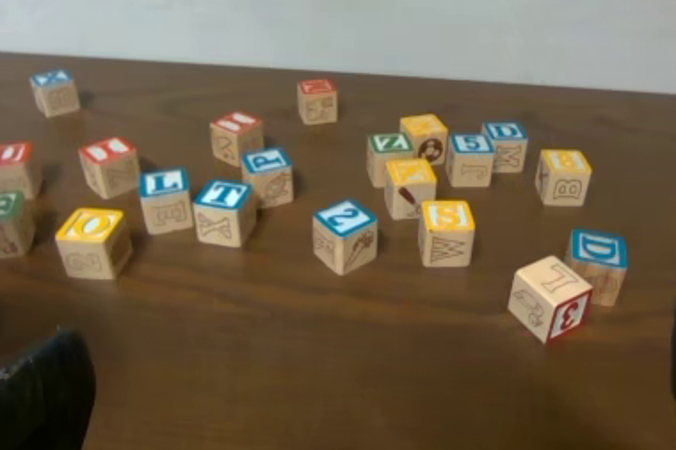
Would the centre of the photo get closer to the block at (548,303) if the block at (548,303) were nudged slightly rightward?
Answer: no
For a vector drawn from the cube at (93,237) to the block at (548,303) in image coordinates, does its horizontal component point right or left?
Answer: right
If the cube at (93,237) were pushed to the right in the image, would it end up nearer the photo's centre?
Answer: yes
